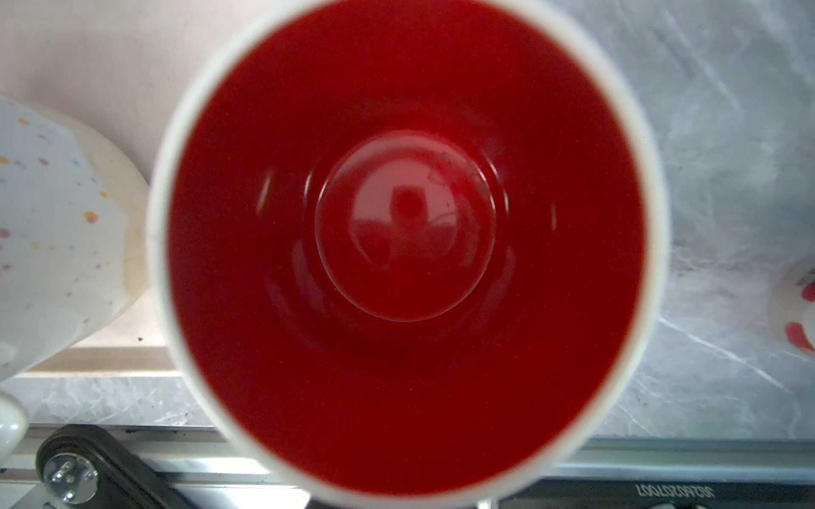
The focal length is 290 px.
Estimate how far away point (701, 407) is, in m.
0.156
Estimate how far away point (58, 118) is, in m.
0.097
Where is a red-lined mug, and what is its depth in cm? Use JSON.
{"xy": [406, 191], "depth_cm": 12.2}
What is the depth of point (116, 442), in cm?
15.9
